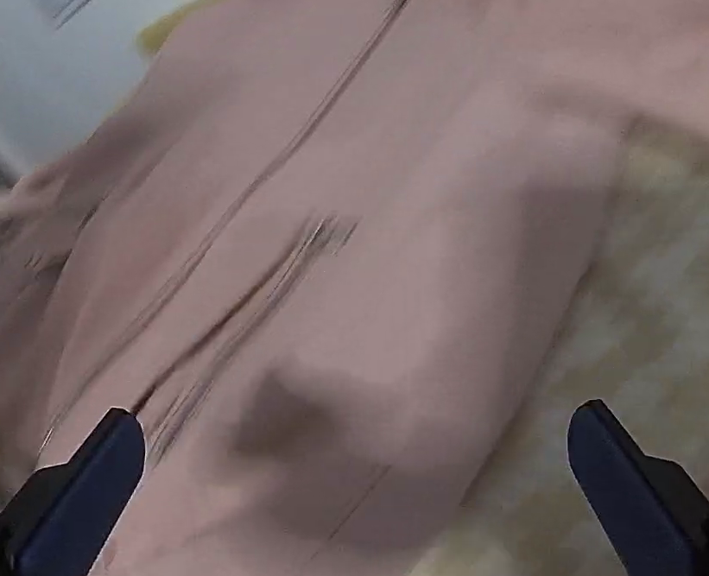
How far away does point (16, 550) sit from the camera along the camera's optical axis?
6.2 centimetres

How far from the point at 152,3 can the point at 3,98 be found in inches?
28.16

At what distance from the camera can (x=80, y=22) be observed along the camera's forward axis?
0.73 m

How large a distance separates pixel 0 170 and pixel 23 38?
0.63 meters

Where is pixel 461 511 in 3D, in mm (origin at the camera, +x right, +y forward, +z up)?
(36, 163, -75)

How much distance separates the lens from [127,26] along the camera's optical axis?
71.0 centimetres

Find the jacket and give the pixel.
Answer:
[395,137]

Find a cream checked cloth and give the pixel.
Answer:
(655, 396)

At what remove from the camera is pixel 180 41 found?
0.46m

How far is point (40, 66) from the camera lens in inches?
34.85

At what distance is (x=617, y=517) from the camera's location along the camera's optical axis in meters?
0.08

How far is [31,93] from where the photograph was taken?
3.242ft

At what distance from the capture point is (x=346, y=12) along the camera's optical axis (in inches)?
14.49

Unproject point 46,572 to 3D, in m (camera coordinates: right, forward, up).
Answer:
(-0.050, 0.066, -0.047)

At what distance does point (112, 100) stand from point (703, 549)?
107.9 centimetres
